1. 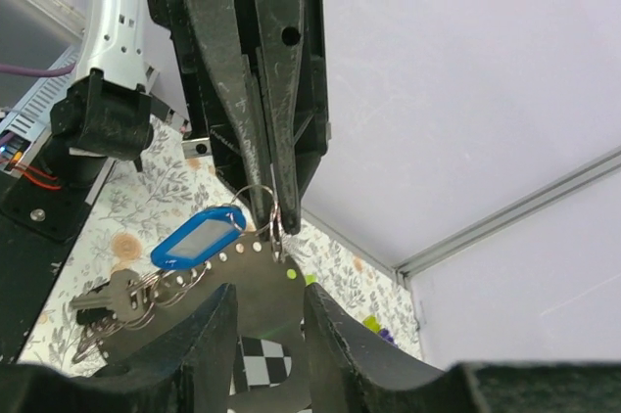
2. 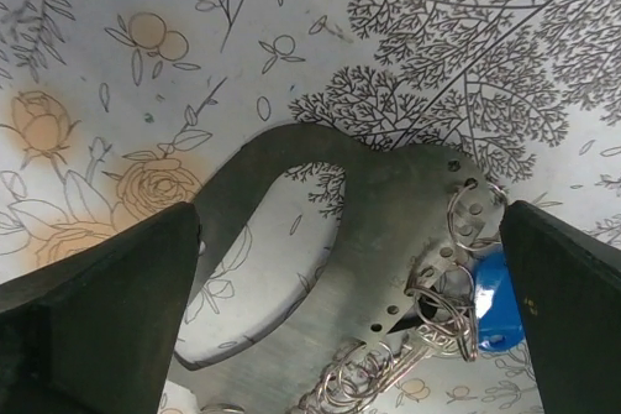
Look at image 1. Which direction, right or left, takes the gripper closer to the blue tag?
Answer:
Left.
